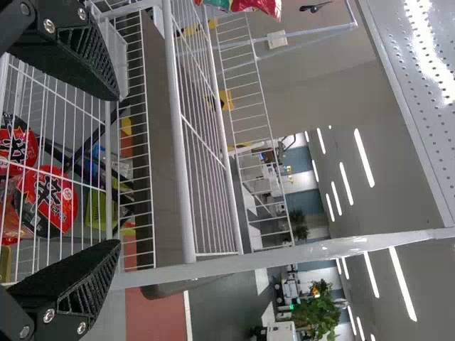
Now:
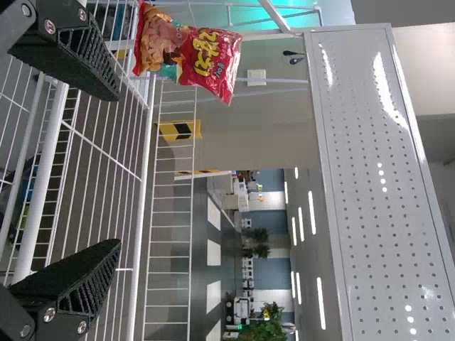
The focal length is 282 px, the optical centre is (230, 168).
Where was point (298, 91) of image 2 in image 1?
[321, 44]
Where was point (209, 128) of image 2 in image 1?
[240, 96]
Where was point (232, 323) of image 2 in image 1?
[283, 304]
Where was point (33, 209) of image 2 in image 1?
[169, 68]
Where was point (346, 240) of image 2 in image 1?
[415, 106]
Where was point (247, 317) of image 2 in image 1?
[297, 297]
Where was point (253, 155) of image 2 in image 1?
[285, 119]
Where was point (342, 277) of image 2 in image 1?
[418, 137]
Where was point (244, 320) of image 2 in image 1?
[294, 299]
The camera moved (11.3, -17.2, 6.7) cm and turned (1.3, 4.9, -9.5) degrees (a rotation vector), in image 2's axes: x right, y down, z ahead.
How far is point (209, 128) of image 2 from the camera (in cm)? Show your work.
Same point in image 1: (240, 96)
Lens distortion: small
Corrected for the turn = (240, 96) rotated by (-1.3, -4.9, 9.5) degrees = (227, 103)
Disparity in y = 103 - 128 = -25 px
Pixels from centre = 103 - 168 = -65 px
Depth = (focal length · move down - pixels from centre · move ahead) / disparity = (282 · (-17.2) - (-65) · 6.7) / (-25) = (-4850.4 - (-435.5)) / (-25) = -4414.9 / (-25) = 176.6 cm
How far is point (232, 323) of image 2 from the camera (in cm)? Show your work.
Same point in image 1: (283, 304)
Lens distortion: small
Corrected for the turn = (283, 304) rotated by (-1.3, -4.9, 9.5) degrees = (235, 316)
Disparity in y = 316 - 323 = -7 px, too small to triangulate
Estimated depth ≈ 836.2 cm
